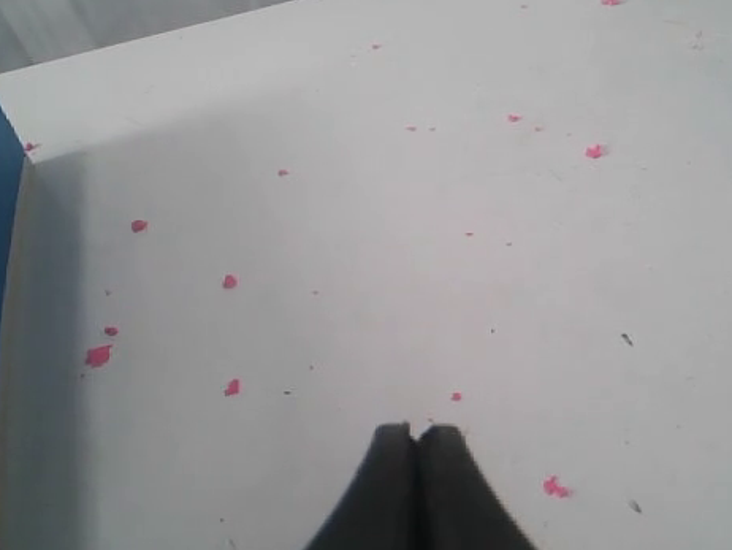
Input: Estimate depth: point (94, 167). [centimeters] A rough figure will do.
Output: 52
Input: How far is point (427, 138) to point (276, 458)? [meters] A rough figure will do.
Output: 0.23
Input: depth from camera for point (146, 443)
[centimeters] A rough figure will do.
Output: 33
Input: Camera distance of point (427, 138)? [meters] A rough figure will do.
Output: 0.46
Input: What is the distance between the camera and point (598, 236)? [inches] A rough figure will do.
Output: 14
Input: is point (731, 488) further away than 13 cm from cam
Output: yes
